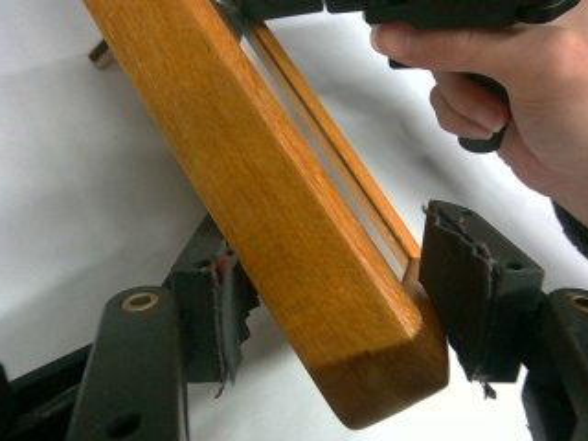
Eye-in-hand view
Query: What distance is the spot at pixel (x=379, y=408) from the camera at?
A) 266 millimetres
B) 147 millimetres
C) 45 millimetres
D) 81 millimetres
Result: D)
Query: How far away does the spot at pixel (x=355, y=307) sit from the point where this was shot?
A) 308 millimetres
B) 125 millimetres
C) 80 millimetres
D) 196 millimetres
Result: C)
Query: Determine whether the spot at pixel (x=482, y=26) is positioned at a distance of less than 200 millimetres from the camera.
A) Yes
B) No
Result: A)
